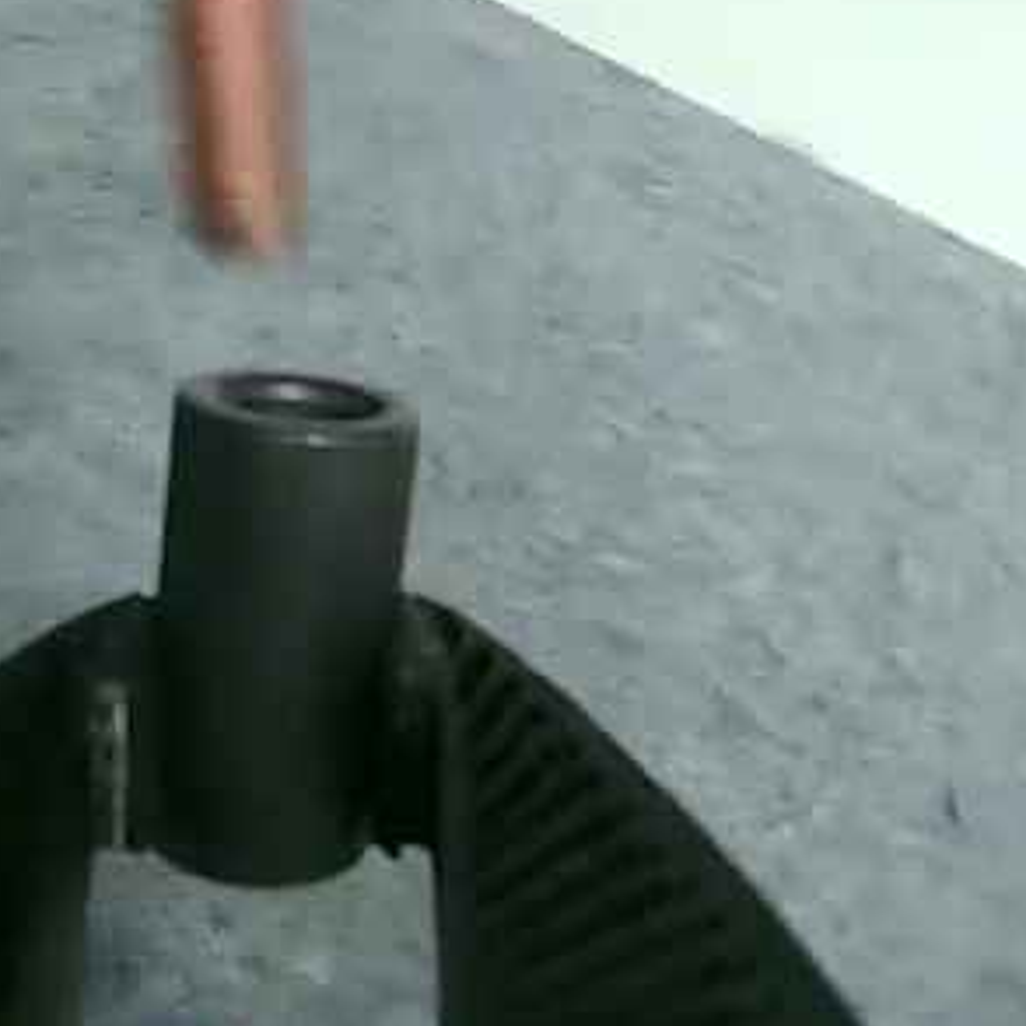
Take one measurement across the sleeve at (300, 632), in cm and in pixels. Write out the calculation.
True size ≈ 1.9 cm
Edges: (151, 615), (395, 643)
Size in pixels = sqrt((395 - 151)^2 + (643 - 615)^2) = 246 px
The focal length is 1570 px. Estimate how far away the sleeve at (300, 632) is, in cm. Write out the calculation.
Distance = focal length * true size / size in pixels = 1570 * 1.9 / 246 = 12.1 cm
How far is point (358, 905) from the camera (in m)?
0.236
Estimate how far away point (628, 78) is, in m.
0.496
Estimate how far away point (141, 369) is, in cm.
32.7
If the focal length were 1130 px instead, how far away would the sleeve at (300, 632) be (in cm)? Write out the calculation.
Distance = focal length * true size / size in pixels = 1130 * 1.9 / 246 = 8.7 cm
